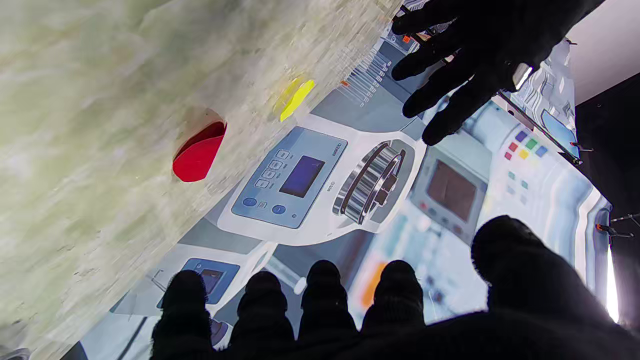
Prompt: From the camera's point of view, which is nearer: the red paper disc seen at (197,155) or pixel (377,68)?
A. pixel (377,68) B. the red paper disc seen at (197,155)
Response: B

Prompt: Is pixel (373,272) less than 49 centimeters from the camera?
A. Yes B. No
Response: B

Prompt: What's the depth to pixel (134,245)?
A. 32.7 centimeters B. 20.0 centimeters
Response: A

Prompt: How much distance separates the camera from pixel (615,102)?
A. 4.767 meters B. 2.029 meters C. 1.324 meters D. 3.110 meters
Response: D

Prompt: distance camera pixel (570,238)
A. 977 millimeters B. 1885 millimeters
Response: A

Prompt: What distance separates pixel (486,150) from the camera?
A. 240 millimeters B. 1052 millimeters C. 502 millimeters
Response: B

